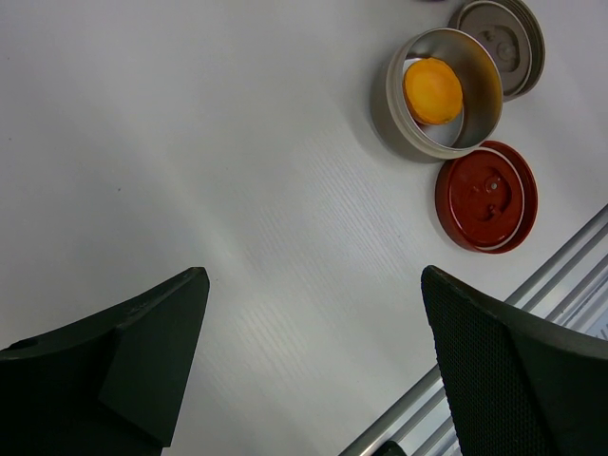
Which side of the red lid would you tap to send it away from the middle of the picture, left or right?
Left.
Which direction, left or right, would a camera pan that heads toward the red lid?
Right.
